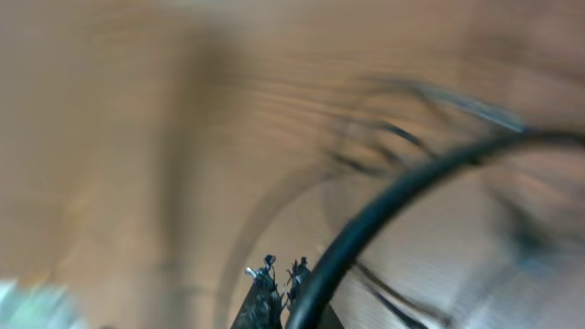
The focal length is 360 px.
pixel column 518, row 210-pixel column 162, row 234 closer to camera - pixel column 518, row 210
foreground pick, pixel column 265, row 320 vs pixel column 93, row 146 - pixel column 265, row 320
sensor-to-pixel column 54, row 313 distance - 86.3 cm
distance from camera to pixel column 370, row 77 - 31.2 cm
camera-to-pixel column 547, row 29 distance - 22.6 cm
